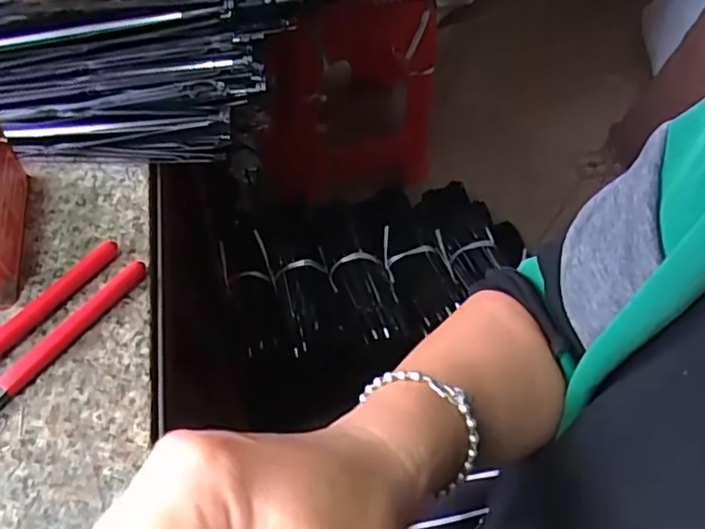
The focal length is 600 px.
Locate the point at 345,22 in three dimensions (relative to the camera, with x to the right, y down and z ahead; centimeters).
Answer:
(-1.5, -40.8, 103.7)

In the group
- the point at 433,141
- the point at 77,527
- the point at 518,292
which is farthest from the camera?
the point at 433,141

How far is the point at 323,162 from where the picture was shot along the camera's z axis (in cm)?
141.5

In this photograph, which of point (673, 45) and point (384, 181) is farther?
point (673, 45)

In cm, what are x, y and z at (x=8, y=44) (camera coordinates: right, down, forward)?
(-26.0, -16.6, 43.6)

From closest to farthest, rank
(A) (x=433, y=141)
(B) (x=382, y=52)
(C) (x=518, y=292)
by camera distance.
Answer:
(C) (x=518, y=292) < (B) (x=382, y=52) < (A) (x=433, y=141)

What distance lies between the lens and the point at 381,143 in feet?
4.75

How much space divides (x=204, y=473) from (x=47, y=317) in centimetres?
24.0

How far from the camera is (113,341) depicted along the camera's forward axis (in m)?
0.34

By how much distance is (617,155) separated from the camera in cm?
163.2

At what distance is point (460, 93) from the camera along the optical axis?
5.020 feet

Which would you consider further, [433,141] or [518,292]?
[433,141]

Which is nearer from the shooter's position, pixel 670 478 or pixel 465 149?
pixel 670 478

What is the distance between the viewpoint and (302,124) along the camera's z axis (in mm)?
1309

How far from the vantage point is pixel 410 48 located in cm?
123.2

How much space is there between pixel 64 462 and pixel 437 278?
858mm

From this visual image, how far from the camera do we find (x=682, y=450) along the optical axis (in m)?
0.22

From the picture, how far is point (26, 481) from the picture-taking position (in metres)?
0.29

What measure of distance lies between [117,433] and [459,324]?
7.55 inches

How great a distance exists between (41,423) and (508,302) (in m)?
0.26

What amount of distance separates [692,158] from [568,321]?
3.58 inches

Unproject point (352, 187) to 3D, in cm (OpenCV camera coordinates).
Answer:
(-0.4, -18.9, 149.2)

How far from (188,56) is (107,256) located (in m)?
0.18
